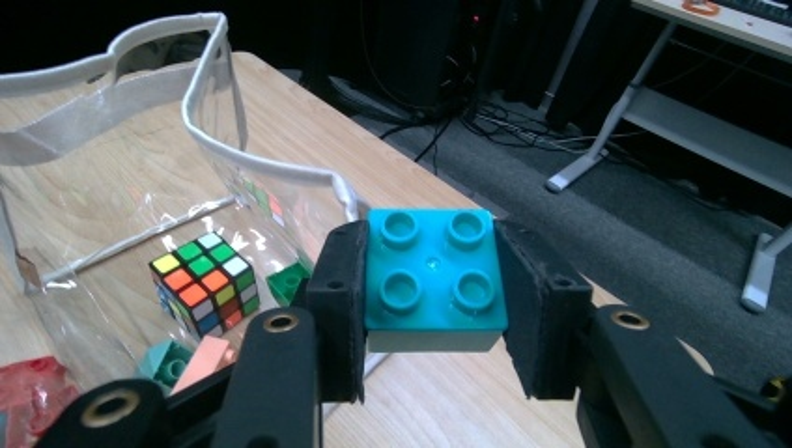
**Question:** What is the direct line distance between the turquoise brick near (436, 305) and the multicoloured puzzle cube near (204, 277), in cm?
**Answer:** Looks like 26.0 centimeters.

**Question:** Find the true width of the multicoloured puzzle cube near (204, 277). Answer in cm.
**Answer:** It measures about 7.8 centimeters.

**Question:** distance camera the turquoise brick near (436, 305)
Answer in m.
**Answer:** Maybe 0.091 meters.

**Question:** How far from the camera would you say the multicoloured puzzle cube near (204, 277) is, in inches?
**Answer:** About 11.9 inches.

